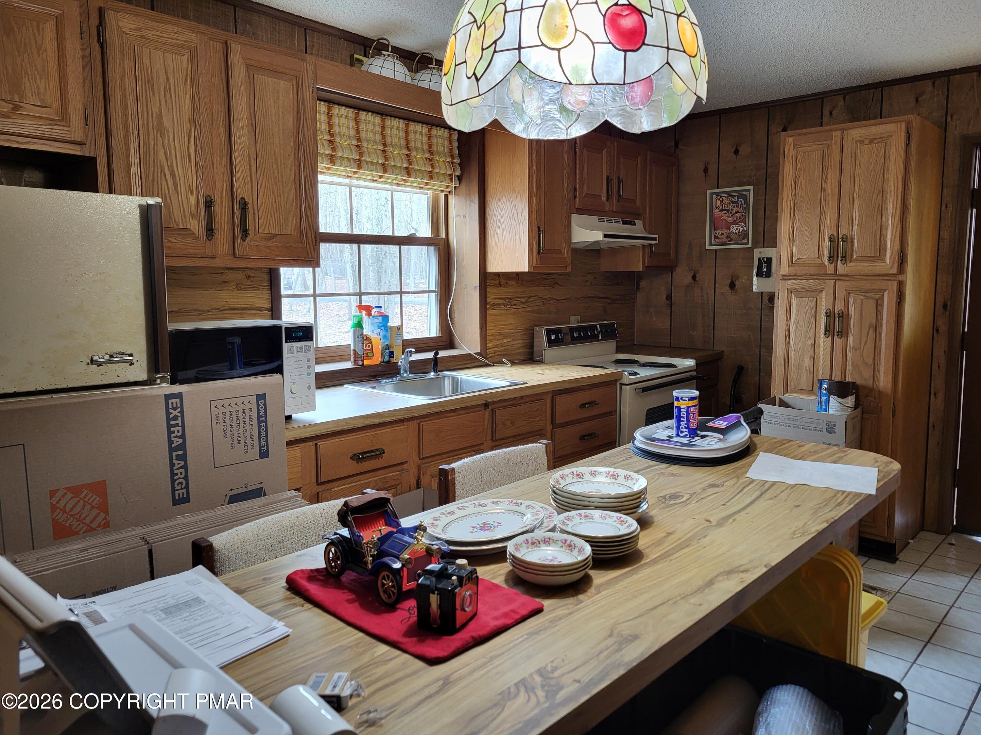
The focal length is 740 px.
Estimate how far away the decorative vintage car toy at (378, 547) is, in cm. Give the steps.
Edges: (337, 510), (417, 579)
Real span ~ 16.0 cm
Span in the image = sqrt((417 - 337)**2 + (579 - 510)**2) = 106 px
Depth = focal length * real span / span in the image = 740 * 16.0 / 106 = 111.7 cm
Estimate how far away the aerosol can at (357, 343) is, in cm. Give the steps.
Edges: (356, 313), (356, 366)
Real span ~ 24.5 cm
Span in the image = 366 - 313 = 53 px
Depth = focal length * real span / span in the image = 740 * 24.5 / 53 = 342.1 cm
